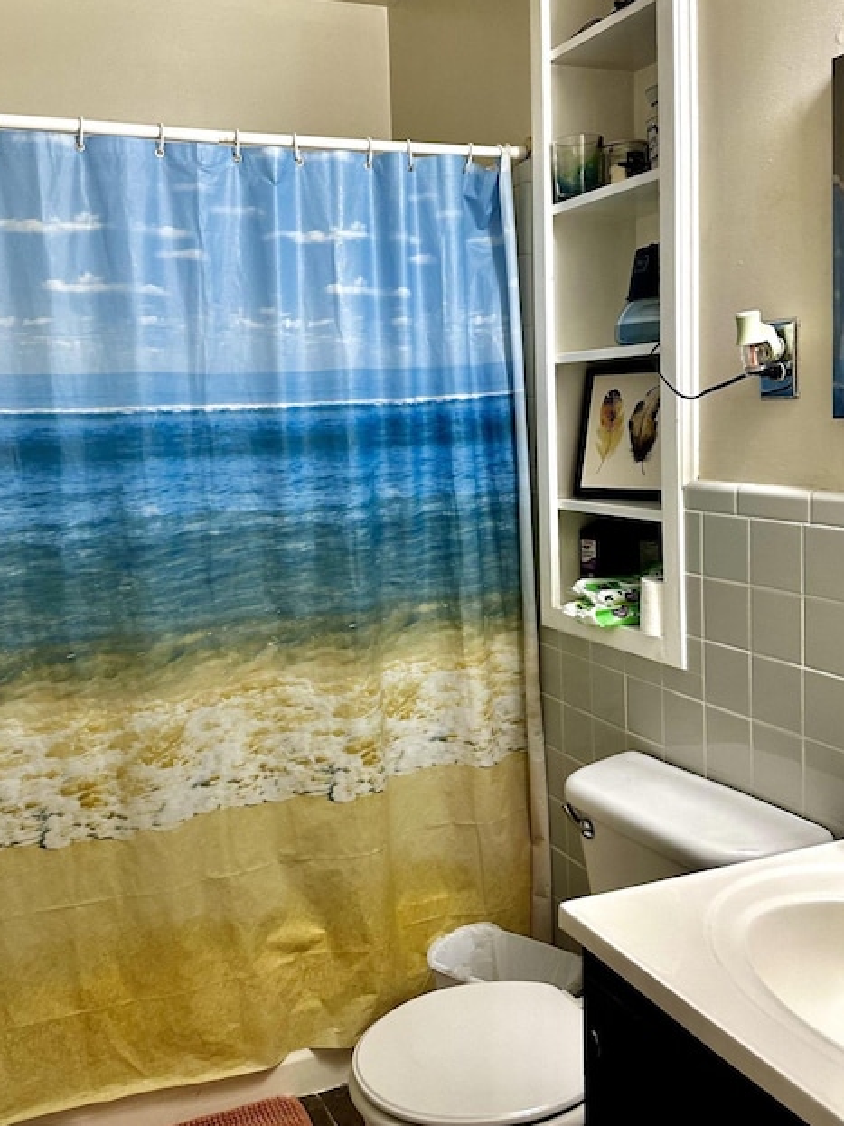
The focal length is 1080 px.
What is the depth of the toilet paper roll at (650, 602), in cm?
186.2
